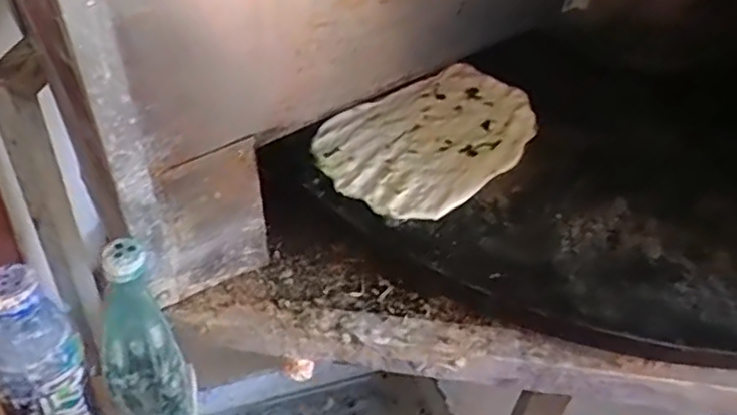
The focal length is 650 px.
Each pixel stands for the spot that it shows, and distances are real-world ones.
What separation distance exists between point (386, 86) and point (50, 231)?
0.704 meters

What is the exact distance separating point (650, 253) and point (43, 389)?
22.11 inches

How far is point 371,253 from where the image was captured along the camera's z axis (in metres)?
0.659

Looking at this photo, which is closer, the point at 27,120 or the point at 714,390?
the point at 714,390

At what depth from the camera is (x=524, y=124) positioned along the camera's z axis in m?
0.740

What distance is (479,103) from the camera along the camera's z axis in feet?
2.486

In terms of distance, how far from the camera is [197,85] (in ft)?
1.567

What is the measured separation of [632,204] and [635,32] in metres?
0.183

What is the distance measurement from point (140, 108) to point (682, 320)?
1.648 ft

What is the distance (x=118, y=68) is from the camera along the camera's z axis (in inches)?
16.22

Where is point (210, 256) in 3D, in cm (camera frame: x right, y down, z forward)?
(-15.0, 4.6, 62.1)

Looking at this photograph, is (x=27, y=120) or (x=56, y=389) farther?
(x=27, y=120)

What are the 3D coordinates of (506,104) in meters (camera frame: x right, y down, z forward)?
(0.160, -0.119, 0.758)

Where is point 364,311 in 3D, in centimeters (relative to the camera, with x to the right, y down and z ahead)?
(-0.4, 10.4, 65.4)

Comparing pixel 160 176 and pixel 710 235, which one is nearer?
pixel 160 176

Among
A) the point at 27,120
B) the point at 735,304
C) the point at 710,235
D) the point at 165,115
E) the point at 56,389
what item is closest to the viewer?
the point at 165,115

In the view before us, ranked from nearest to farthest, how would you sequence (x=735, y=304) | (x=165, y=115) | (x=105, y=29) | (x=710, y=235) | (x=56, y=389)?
1. (x=105, y=29)
2. (x=165, y=115)
3. (x=56, y=389)
4. (x=735, y=304)
5. (x=710, y=235)

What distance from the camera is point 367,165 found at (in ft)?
2.211

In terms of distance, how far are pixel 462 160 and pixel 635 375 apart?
27.4 centimetres

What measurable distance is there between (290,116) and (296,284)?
191 millimetres

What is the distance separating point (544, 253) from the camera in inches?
25.08

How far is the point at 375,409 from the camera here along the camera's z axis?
995mm

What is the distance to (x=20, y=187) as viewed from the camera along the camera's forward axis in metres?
1.008
